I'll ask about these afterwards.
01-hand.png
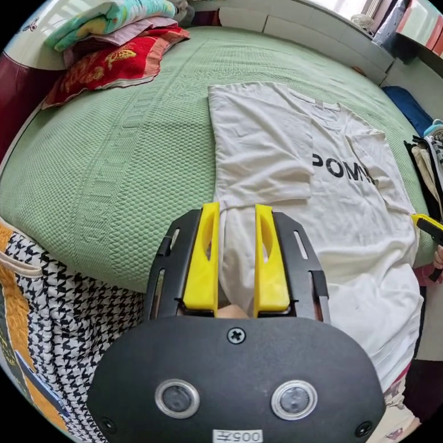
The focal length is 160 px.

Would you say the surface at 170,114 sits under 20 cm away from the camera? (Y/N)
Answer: N.
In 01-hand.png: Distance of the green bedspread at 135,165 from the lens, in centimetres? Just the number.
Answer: 24.5
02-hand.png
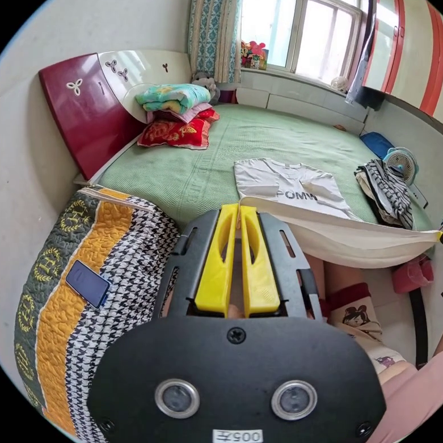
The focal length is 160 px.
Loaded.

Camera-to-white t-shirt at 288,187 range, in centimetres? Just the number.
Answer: 74.9
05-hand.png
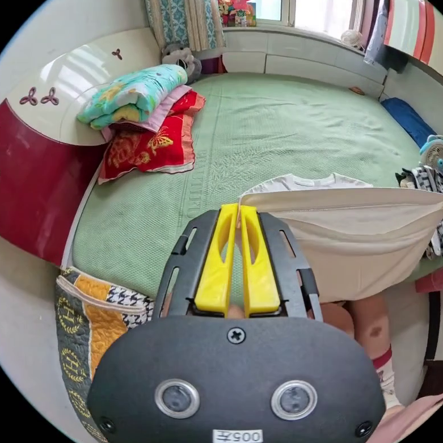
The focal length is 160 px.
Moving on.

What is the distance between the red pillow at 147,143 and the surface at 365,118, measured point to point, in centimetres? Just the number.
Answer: 145.5
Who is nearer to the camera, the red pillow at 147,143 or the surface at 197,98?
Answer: red pillow at 147,143
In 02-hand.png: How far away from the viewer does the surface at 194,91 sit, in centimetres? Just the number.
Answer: 88.1
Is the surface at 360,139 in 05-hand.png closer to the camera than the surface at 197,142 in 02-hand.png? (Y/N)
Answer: Y.
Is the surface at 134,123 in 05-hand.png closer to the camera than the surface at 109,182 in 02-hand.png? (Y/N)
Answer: Y.
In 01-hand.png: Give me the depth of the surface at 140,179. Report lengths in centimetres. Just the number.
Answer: 23.9
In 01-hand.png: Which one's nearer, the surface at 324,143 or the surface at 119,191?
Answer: surface at 119,191
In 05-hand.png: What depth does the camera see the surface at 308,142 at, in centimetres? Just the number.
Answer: 61.1
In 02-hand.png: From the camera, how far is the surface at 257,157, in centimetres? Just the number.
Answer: 88.5
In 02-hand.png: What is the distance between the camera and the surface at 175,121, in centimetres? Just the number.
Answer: 93.7
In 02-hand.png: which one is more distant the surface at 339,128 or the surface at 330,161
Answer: surface at 339,128
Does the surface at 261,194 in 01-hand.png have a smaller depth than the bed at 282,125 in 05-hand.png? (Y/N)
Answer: Y.
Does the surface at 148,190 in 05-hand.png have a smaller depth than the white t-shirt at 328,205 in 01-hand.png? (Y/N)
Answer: N.
